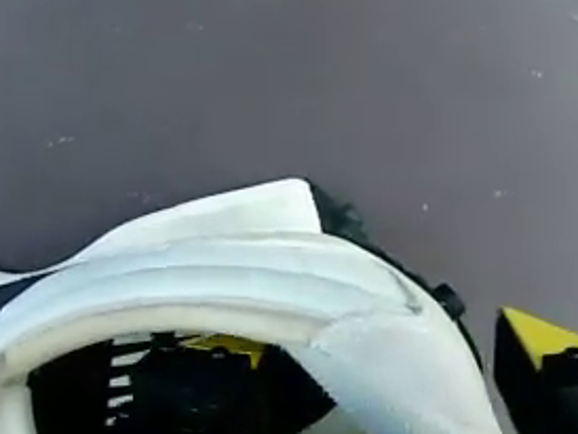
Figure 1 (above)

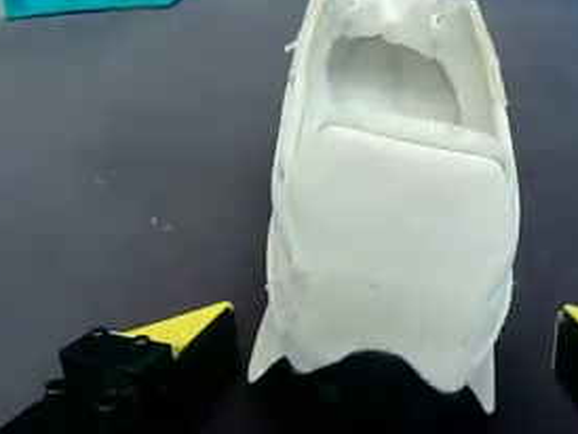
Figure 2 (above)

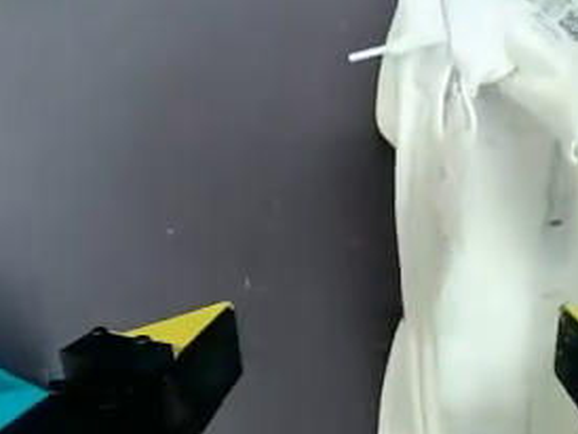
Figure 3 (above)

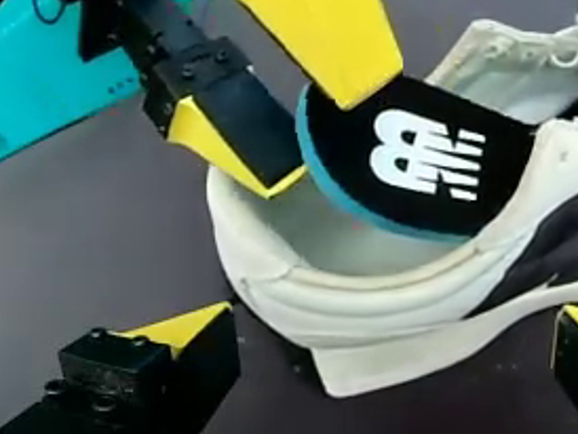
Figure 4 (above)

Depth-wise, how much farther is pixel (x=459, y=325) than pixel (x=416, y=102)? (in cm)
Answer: ~6.1 cm
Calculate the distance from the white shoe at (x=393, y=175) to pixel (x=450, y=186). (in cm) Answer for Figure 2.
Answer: ~1.1 cm
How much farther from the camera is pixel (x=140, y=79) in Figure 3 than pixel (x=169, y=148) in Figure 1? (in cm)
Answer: 12.2 cm
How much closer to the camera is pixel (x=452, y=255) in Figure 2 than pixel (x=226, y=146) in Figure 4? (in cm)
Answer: 2.8 cm
